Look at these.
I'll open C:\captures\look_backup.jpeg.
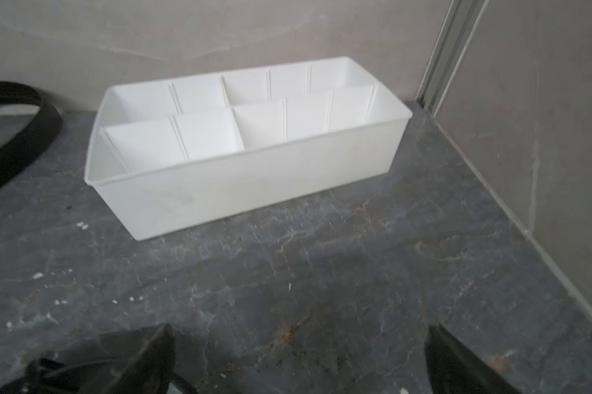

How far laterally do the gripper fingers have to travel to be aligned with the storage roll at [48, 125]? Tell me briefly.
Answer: For the storage roll at [48, 125]: 33.8 centimetres to the left.
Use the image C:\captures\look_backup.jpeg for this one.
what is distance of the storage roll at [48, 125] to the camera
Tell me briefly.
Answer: I'd estimate 32.9 centimetres.
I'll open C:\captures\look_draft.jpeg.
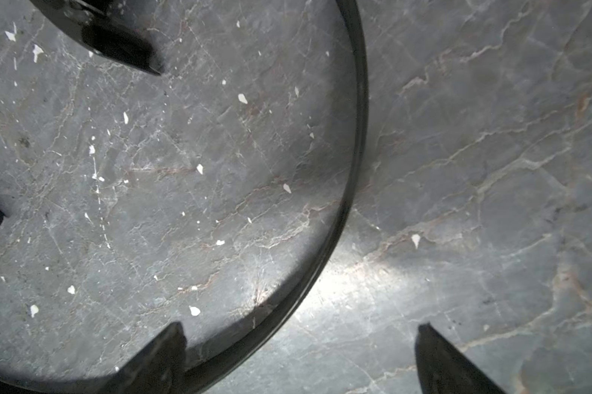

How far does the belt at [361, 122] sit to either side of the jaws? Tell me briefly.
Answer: My estimate is 3.0 centimetres to the right.
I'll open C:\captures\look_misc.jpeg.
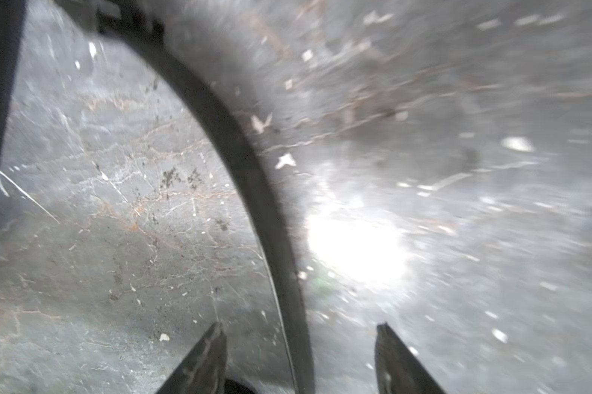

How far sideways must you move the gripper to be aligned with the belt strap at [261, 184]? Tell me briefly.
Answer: Close to 2.8 centimetres to the left.
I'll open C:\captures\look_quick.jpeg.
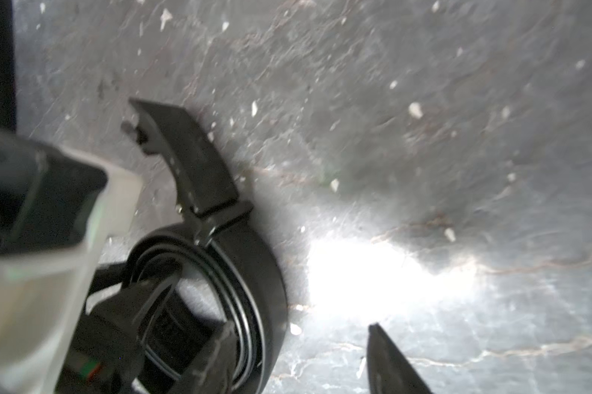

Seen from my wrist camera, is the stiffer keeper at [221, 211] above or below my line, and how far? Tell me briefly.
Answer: Looks like 1.7 centimetres up.
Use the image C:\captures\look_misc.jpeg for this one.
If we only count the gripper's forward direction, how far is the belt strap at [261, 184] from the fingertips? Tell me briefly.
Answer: About 7.3 centimetres along the axis.
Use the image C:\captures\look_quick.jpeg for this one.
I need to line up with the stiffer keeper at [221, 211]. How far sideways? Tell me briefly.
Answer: That's 4.8 centimetres to the left.
